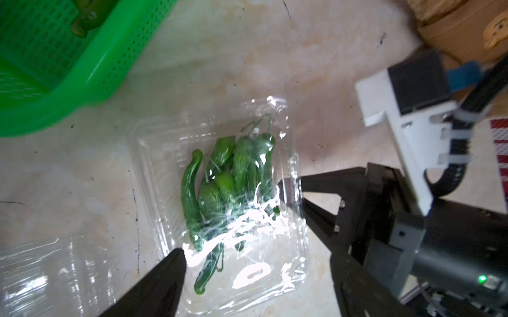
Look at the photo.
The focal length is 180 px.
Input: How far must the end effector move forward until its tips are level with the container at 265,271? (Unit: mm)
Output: Around 92 millimeters forward.
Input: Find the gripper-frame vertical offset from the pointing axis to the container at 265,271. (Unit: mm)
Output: For the arm to point straight at the container at 265,271, its up/down shift in the gripper's own frame is 159 millimeters down.
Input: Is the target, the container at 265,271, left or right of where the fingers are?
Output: Right, judging by the image.
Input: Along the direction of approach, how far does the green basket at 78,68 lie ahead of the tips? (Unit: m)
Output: Something like 0.060 meters.
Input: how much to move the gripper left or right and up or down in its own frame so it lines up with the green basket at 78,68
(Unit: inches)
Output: It's 4.4 inches to the left and 3.3 inches up in the gripper's frame.
